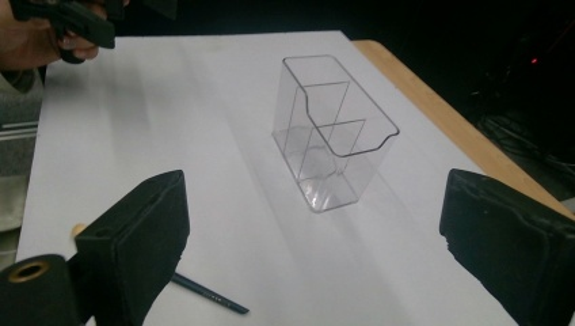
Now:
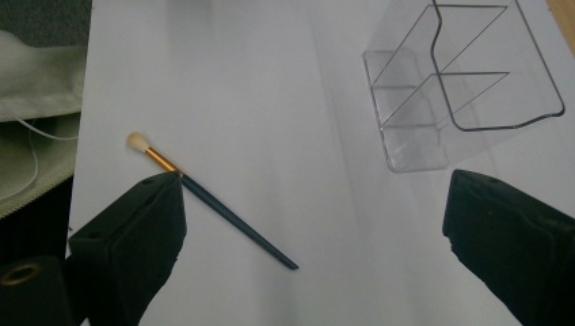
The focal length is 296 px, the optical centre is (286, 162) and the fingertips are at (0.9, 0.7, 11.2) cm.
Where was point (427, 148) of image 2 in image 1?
[338, 189]
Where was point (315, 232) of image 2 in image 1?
[259, 276]
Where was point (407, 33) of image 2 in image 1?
[291, 108]
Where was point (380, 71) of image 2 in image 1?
[285, 140]
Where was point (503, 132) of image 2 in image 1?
[373, 154]
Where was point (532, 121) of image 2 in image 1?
[384, 141]
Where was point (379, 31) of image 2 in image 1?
[277, 114]
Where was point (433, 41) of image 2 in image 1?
[306, 106]
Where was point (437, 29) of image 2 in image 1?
[305, 98]
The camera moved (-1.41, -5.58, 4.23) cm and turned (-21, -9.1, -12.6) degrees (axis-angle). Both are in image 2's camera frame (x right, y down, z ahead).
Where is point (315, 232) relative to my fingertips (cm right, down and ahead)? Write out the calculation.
In image 1: (259, 276)
Lens distortion: small
Corrected for the turn = (259, 276) rotated by (21, 9.1, 12.6) degrees = (295, 160)
Disparity in y = 160 − 232 = -72 px
Pixels from centre = 160 − 162 = -2 px
Depth = (focal length × move down − pixels from centre × move ahead) / disparity = (296 × (-5.58) − (-2) × 4.23) / (-72) = (-1651.68 − (-8.46)) / (-72) = -1643.22 / (-72) = 22.8 cm
Right of the camera = (x − centre x) × depth / focal length = (315 − 286) × 22.8 / 296 = 2.2 cm
Down from the camera = (y − centre y) × depth / focal length = (232 − 162) × 22.8 / 296 = 5.4 cm
Offset = (right, down, depth) − fingertips = (2.2, 5.4, 22.8) − (0.9, 0.7, 11.2) = (1.3, 4.7, 11.6) cm
Between the fingers? no
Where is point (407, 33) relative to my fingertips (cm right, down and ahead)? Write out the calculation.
In image 1: (291, 108)
Lens distortion: small
Corrected for the turn = (291, 108) rotated by (21, 9.1, 12.6) degrees = (370, -11)
Disparity in y = -11 − 33 = -44 px
Pixels from centre = -11 − 162 = -173 px
Depth = (focal length × move down − pixels from centre × move ahead) / disparity = (296 × (-5.58) − (-173) × 4.23) / (-44) = (-1651.68 − (-731.79)) / (-44) = -919.89 / (-44) = 20.9 cm
Right of the camera = (x − centre x) × depth / focal length = (407 − 286) × 20.9 / 296 = 8.5 cm
Down from the camera = (y − centre y) × depth / focal length = (33 − 162) × 20.9 / 296 = -9.1 cm
Offset = (right, down, depth) − fingertips = (8.5, -9.1, 20.9) − (0.9, 0.7, 11.2) = (7.6, -9.8, 9.7) cm
Between the fingers? no
